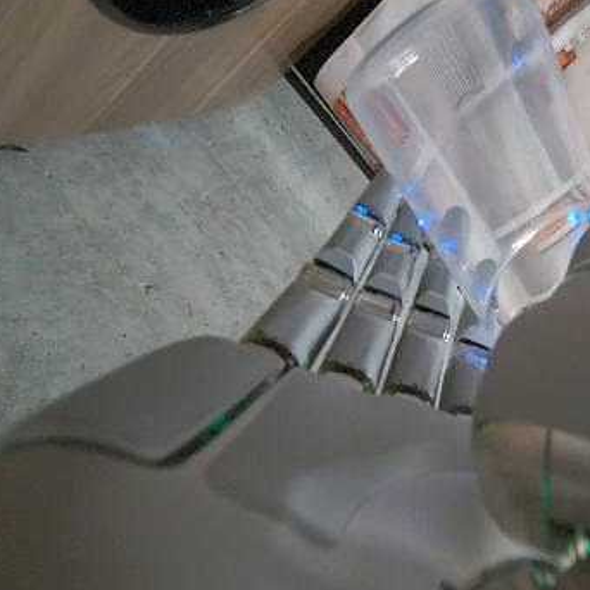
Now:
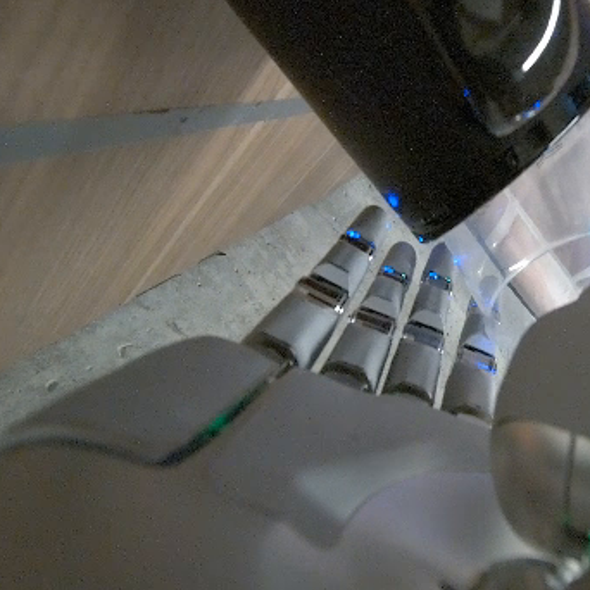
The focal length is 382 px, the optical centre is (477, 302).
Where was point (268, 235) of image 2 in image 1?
[106, 143]
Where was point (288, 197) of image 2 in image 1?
[129, 93]
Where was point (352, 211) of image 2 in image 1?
[238, 141]
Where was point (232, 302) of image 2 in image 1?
[35, 212]
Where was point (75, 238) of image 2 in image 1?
out of view
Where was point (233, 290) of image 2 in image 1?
[40, 198]
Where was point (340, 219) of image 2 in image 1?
[219, 146]
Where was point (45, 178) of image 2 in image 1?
out of view
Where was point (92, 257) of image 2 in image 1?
out of view
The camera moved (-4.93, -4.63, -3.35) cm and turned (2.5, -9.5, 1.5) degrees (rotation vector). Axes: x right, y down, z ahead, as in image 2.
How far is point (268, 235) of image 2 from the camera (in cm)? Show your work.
Match in image 1: (106, 143)
Lens distortion: small, but non-square pixels can throw off triangulation
Depth ≈ 51.1 cm
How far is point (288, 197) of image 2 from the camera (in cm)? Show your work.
Match in image 1: (129, 93)
Lens distortion: small, but non-square pixels can throw off triangulation
Depth ≈ 47.2 cm
